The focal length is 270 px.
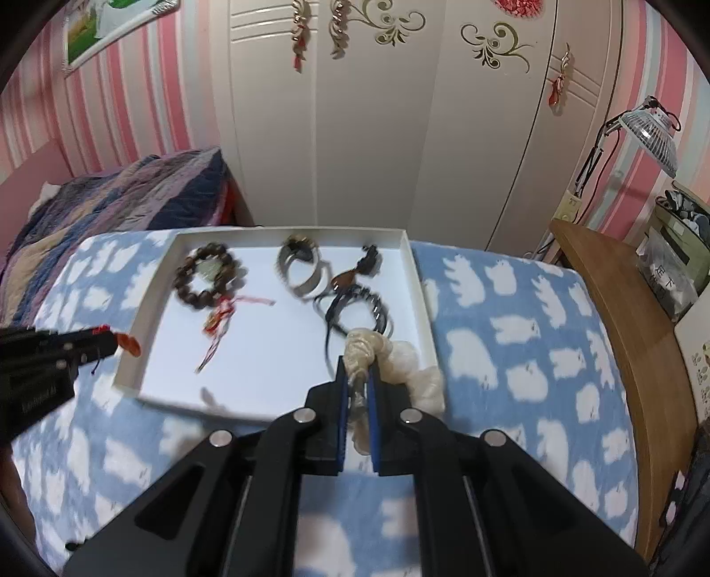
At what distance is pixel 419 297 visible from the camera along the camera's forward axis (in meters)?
0.293

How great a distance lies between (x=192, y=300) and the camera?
0.923ft

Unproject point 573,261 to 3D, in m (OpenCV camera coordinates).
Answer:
(0.458, -0.064, 0.439)

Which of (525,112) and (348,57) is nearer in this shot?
(348,57)

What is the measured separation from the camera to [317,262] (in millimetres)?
305

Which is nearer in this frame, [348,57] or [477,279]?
[477,279]

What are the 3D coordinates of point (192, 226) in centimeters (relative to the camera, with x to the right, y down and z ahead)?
(-55.0, -21.9, 78.4)

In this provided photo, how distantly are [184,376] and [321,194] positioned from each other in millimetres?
955

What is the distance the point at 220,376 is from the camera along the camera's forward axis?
24.4 centimetres

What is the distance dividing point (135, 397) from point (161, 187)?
1.070 m

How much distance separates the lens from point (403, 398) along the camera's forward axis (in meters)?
0.086

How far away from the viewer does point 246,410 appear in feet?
0.744

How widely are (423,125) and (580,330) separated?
0.831 metres

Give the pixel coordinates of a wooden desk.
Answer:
(621, 320)

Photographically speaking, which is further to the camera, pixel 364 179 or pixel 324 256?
pixel 364 179

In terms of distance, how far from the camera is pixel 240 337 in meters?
0.275

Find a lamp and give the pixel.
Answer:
(648, 133)

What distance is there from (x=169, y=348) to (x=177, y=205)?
2.485ft

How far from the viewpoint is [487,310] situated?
31.6 cm

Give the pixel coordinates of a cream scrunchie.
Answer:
(400, 364)
